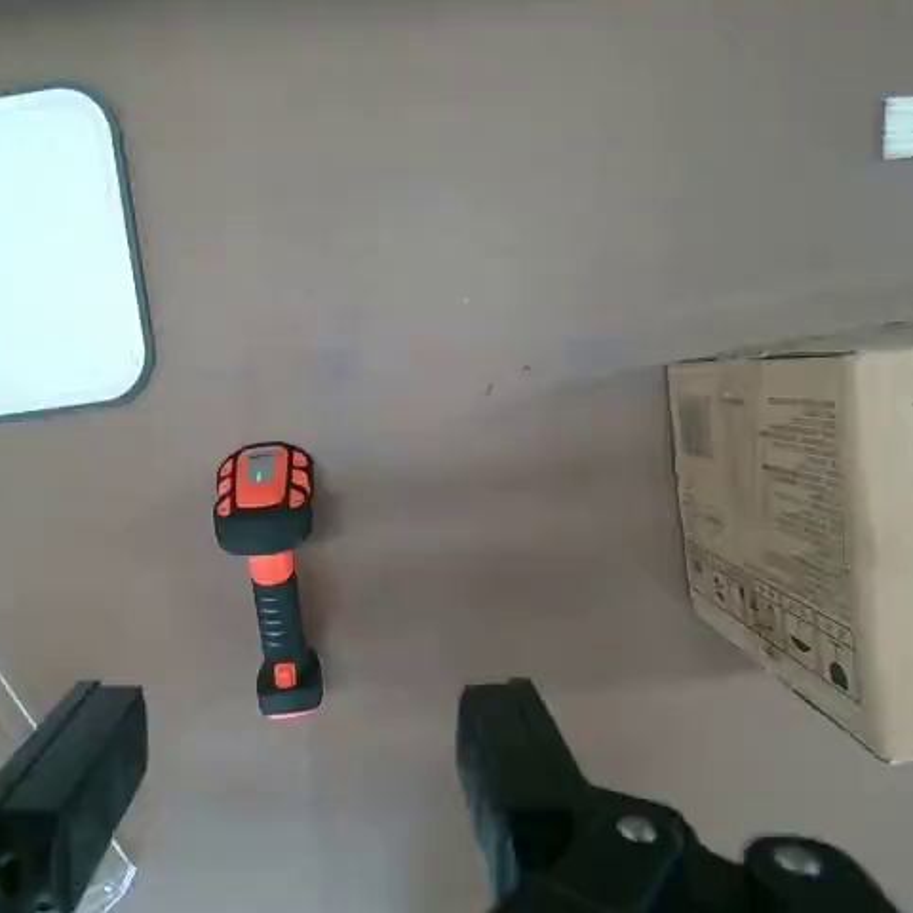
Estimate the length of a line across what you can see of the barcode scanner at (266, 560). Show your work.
Actual size ≈ 20.5 cm
Edges: (261, 444), (273, 718)
Apparent size = sqrt((273 - 261)^2 + (718 - 444)^2) = 274 px
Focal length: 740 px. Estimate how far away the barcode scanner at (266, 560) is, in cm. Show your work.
Depth = focal length * actual size / apparent size = 740 * 20.5 / 274 = 55.4 cm
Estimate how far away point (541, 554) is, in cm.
58.7
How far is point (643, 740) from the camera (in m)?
0.60
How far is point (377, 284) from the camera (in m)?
0.57
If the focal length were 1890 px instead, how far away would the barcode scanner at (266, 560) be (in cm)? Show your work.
Depth = focal length * actual size / apparent size = 1890 * 20.5 / 274 = 141.4 cm
